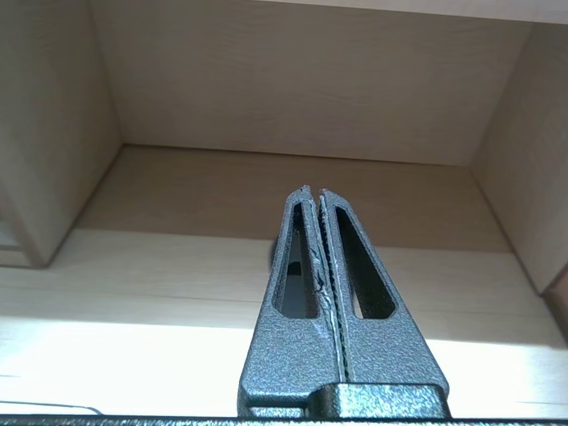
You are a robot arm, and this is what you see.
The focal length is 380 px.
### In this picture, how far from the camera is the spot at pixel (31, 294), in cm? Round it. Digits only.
85

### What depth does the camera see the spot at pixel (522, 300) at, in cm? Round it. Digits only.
89

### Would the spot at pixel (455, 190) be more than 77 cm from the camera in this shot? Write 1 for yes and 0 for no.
1

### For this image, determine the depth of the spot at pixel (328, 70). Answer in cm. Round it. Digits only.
108

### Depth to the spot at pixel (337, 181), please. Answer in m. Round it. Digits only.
1.17

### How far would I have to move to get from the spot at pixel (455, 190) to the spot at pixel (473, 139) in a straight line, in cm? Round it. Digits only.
18

